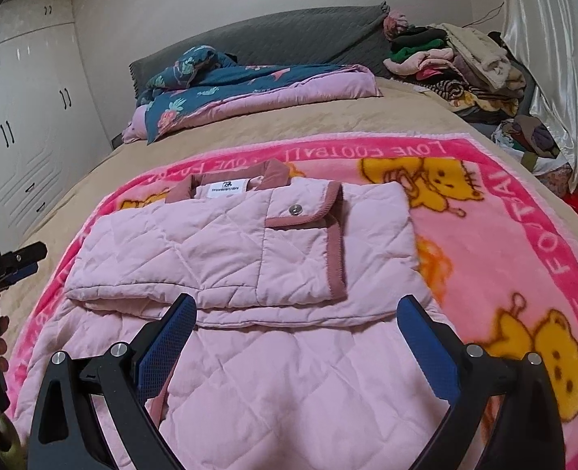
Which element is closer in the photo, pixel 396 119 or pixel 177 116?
pixel 396 119

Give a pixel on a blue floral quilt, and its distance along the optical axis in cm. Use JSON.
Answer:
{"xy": [226, 80], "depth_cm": 115.1}

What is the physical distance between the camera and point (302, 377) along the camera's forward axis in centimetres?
18.0

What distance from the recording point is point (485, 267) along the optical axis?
23.3 centimetres

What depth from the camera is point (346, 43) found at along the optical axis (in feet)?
4.552

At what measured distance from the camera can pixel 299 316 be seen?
21.2 centimetres

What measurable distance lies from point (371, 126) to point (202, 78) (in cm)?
108.9

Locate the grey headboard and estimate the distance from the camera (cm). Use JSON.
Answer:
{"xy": [282, 39], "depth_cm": 142.3}

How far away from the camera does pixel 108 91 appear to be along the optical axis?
1767 mm

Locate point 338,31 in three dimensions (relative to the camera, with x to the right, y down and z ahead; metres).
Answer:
(0.353, -1.489, 1.344)

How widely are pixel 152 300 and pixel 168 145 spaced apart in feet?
3.157

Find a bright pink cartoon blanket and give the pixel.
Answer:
(514, 254)

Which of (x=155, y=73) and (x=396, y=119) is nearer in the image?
(x=396, y=119)

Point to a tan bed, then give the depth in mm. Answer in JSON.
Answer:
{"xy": [400, 112], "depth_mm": 757}

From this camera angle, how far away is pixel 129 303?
0.797 ft

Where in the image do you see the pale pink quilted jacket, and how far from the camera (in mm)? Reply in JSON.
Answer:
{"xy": [234, 254], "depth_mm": 246}

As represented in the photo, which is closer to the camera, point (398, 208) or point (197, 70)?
point (398, 208)

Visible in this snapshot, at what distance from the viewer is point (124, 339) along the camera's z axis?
229 millimetres

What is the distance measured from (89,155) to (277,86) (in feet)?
7.322

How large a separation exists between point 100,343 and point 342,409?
285 mm

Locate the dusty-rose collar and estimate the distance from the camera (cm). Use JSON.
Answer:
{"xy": [276, 173], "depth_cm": 41.7}

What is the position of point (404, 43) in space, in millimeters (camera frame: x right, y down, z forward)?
(720, -1207, 1097)

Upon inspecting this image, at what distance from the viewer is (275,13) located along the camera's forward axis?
4.539ft
